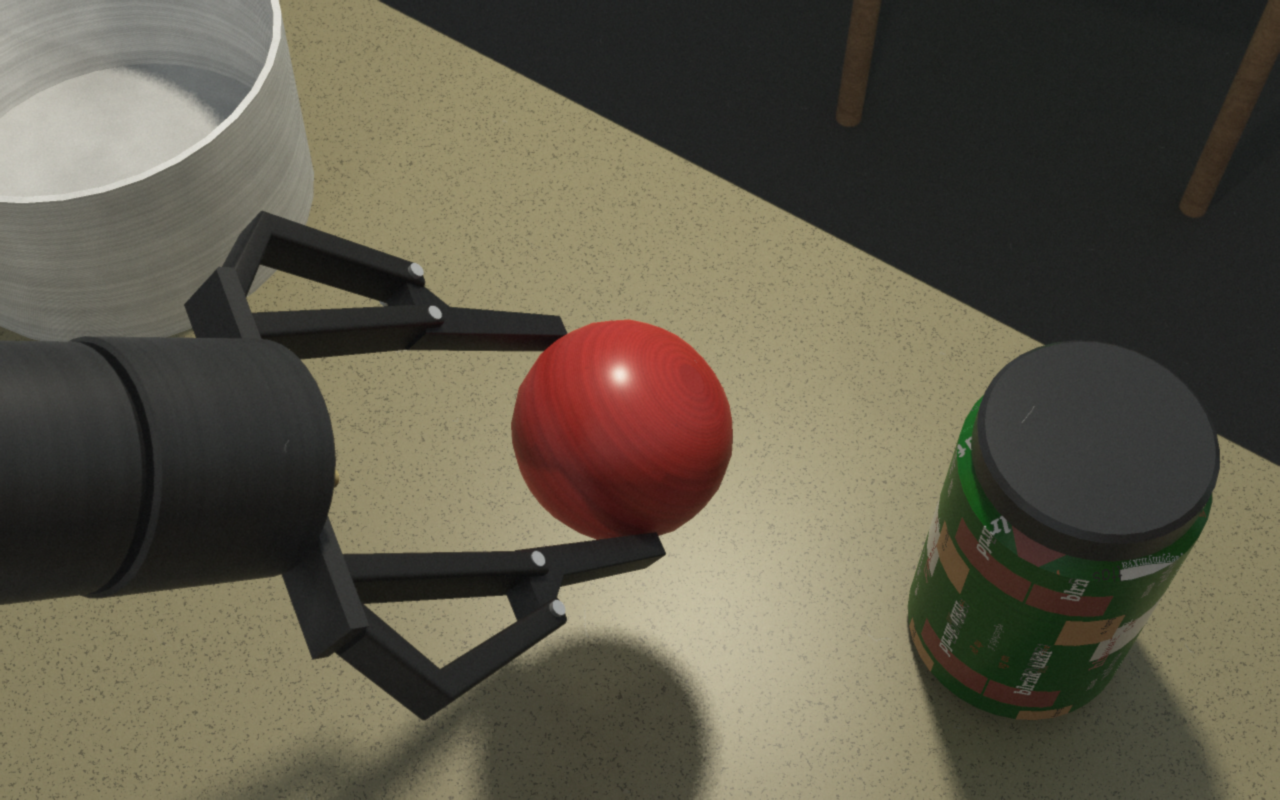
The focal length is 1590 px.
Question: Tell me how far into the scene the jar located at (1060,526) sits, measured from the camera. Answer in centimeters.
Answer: About 46.9 cm

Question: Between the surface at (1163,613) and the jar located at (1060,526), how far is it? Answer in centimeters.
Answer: About 15.7 cm

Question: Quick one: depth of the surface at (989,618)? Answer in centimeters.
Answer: About 52.2 cm

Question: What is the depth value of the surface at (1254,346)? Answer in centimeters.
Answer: About 159.5 cm

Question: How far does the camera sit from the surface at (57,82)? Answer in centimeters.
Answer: About 74.4 cm

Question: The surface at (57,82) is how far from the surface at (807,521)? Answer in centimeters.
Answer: About 40.9 cm

